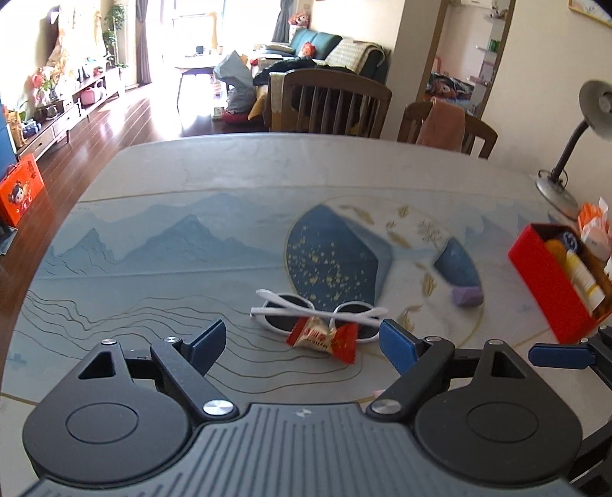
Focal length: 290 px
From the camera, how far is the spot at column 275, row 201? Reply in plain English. From the lens, the spot at column 275, row 201 is about 36.5 centimetres away.
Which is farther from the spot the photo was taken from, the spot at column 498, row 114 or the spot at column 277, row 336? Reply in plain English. Between the spot at column 277, row 336 and the spot at column 498, row 114, the one that lies farther from the camera is the spot at column 498, row 114.
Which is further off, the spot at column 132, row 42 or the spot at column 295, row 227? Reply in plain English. Of the spot at column 132, row 42 and the spot at column 295, row 227, the one sitting further away is the spot at column 132, row 42.
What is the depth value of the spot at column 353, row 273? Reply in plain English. From the lens, the spot at column 353, row 273 is about 29.7 centimetres away.
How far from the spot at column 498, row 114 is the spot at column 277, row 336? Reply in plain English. The distance of the spot at column 277, row 336 from the spot at column 498, row 114 is about 128.8 centimetres.
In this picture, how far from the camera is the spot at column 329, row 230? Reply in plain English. The distance between the camera and the spot at column 329, row 230 comes out to 33.9 centimetres.
